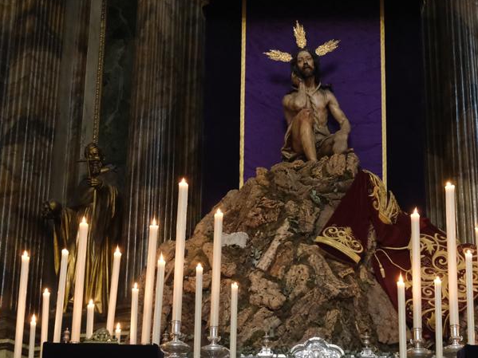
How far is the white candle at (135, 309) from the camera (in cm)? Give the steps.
Edges: (135, 282), (133, 344)
Actual size: about 36.1 cm
Size in the image = sqrt((135 - 133)^2 + (344 - 282)^2) = 62 px
Focal length: about 1110 px
Depth = focal length * actual size / size in the image = 1110 * 36.1 / 62 = 646.3 cm
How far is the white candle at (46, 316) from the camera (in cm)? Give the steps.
Edges: (46, 287), (44, 342)
Actual size: about 32.5 cm
Size in the image = sqrt((46 - 44)^2 + (342 - 287)^2) = 55 px
Depth = focal length * actual size / size in the image = 1110 * 32.5 / 55 = 655.9 cm
